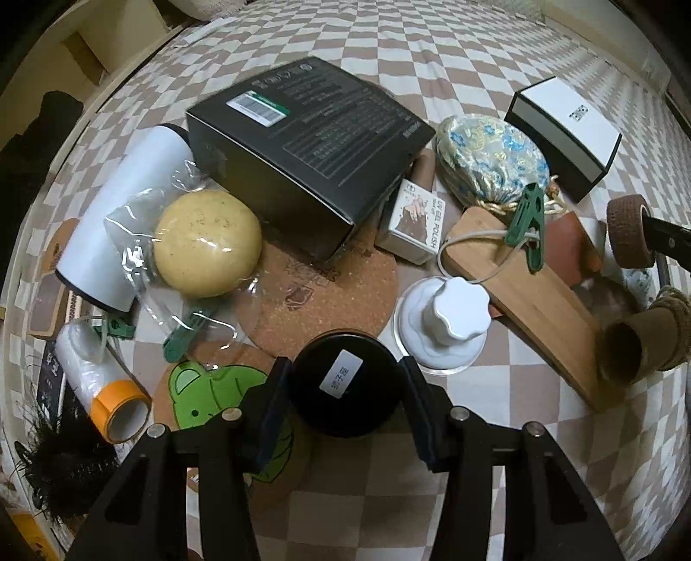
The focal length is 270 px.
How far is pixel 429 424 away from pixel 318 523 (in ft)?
0.334

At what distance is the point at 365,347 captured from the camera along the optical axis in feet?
0.345

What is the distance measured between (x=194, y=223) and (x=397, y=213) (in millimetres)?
101

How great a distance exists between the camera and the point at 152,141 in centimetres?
11.8

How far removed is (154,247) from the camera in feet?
0.346

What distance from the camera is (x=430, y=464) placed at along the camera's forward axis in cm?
6.3

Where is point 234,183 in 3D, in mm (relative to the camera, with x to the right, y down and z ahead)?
(-52, -54, 113)

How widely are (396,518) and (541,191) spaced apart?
205 mm

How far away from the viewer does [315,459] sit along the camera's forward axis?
0.120 meters

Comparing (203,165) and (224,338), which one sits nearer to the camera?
(203,165)

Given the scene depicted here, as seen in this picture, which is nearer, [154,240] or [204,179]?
[154,240]

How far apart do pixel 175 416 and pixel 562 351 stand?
227mm

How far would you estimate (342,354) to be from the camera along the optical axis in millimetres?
105

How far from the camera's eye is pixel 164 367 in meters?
0.134

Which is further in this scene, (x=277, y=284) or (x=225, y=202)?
(x=277, y=284)

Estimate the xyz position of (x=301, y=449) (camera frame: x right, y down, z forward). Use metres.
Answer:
(-0.021, 0.078, 0.118)

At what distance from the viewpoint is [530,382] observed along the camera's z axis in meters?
0.120

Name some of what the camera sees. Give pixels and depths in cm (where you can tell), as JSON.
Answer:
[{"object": "black carton", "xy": [311, 147], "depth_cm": 9.8}, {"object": "floral pouch", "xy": [488, 160], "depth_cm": 13.8}, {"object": "brown-and-white checked bed cover", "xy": [389, 56]}, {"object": "round black jar", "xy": [346, 386], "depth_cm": 10.5}, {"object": "white cylinder", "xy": [108, 234]}, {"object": "green clothes peg", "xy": [525, 225], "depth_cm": 11.0}]
